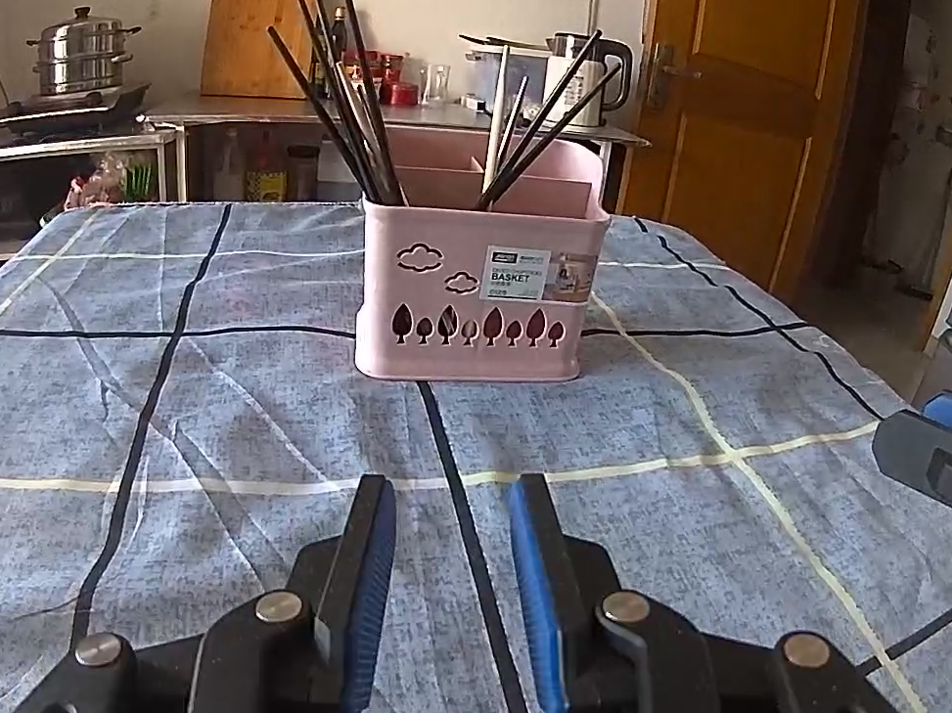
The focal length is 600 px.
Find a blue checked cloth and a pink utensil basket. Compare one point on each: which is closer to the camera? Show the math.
Blue checked cloth: at (119, 445), depth: about 27.9 cm
Pink utensil basket: at (467, 294), depth: about 36.2 cm
Comparison: 27.9 < 36.2
Answer: blue checked cloth
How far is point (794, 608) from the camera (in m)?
0.226
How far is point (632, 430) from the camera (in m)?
0.345
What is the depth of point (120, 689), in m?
0.061
